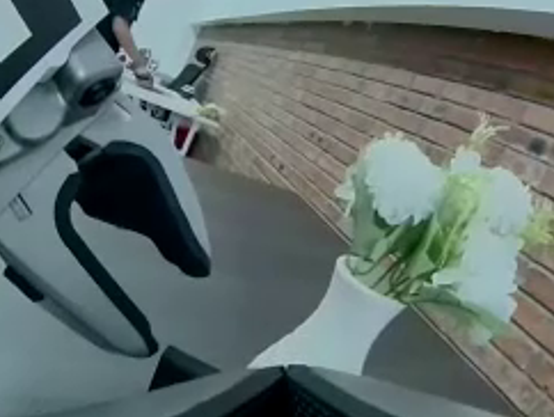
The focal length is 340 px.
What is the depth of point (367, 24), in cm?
121.9
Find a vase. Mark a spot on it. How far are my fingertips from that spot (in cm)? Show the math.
Where the fingertips would meet: pixel (272, 362), depth ≈ 10.7 cm
Vase: pixel (339, 331), depth ≈ 23.6 cm
Forward = object depth − fingertip depth = 23.6 − 10.7 = 12.9 cm
Right of the fingertips ≈ 4.0 cm
Down from the fingertips ≈ 4.1 cm
Total distance = √(forward² + right² + down²) = √(12.9² + 4.0² + 4.1²) = 14.1 cm
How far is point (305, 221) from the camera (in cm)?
102.9
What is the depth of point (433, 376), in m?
0.536
